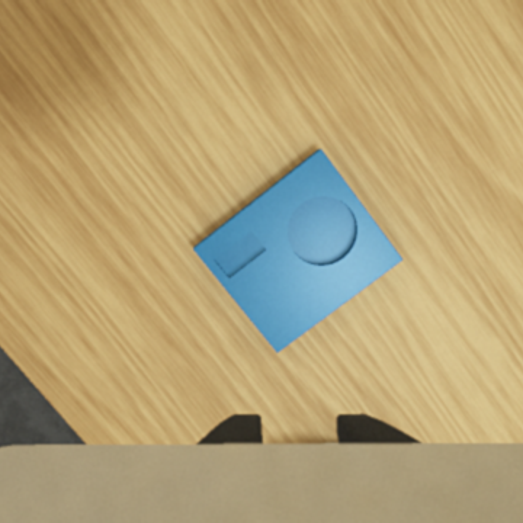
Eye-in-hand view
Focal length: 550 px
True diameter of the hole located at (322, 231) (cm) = 4.6
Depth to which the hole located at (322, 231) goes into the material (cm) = 0.6
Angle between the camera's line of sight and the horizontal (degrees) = 79
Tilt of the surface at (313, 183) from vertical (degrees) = 90
